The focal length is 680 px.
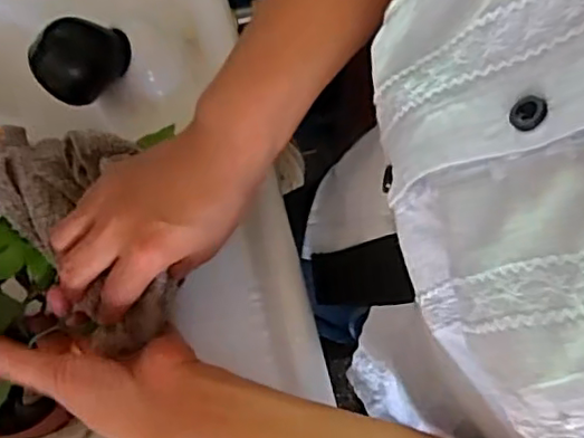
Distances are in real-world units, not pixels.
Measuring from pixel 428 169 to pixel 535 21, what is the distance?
5.5 centimetres

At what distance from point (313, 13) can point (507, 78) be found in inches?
6.09

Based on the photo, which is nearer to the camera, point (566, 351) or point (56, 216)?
point (566, 351)

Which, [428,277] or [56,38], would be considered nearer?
[428,277]

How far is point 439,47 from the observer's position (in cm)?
24.1

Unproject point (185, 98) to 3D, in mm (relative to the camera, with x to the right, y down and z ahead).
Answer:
(-73, -82, 482)

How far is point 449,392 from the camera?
0.32 meters

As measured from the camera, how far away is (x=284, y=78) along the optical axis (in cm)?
35.8

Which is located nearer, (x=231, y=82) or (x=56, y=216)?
(x=231, y=82)

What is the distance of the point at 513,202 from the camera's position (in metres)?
0.21

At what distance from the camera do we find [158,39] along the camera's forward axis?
1.585 feet

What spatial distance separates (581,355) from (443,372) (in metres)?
0.14

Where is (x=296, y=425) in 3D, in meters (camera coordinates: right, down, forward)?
(0.002, 0.100, 0.321)

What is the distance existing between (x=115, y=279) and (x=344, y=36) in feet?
0.58

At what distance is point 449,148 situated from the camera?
22.8cm

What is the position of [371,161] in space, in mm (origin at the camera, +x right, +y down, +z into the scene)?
(42, -30, 367)

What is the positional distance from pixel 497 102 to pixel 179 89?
30.5 cm

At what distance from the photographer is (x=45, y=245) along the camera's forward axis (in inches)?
16.66

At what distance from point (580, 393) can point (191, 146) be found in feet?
0.78

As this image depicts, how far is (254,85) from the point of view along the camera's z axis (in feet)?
1.17

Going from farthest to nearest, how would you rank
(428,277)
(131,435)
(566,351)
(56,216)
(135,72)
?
(135,72), (56,216), (131,435), (428,277), (566,351)

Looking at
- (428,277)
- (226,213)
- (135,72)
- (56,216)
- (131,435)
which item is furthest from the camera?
(135,72)

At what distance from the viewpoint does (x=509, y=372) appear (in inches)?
7.96
